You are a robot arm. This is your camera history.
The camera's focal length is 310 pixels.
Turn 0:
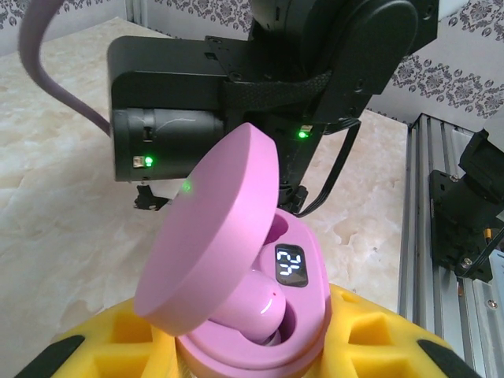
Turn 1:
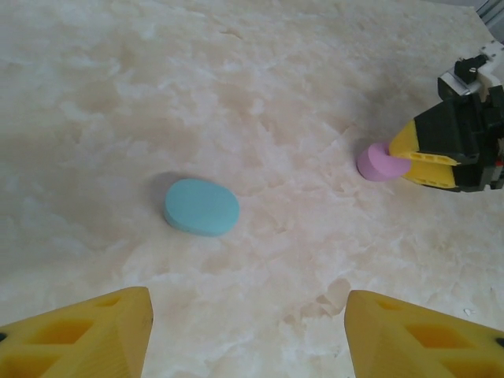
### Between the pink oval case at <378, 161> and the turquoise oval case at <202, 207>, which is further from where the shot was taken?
the pink oval case

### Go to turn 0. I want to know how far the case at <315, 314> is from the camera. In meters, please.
0.073 meters

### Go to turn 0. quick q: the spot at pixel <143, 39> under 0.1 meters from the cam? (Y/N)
N

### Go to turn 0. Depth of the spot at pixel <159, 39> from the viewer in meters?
0.151 meters

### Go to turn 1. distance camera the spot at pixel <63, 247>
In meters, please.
0.219 meters

